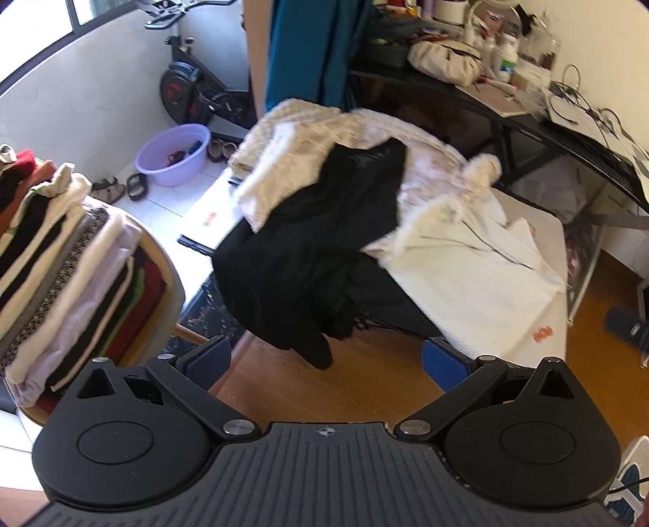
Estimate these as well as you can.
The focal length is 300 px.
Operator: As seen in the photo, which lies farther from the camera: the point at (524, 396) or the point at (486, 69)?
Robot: The point at (486, 69)
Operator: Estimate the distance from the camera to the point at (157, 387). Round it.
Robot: Roughly 3 in
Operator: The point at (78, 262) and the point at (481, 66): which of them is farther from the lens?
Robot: The point at (481, 66)
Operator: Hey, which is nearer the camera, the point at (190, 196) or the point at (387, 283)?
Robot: The point at (387, 283)
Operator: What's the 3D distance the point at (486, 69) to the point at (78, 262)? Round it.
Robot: Roughly 42 in
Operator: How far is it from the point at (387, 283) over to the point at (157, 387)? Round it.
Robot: Roughly 18 in
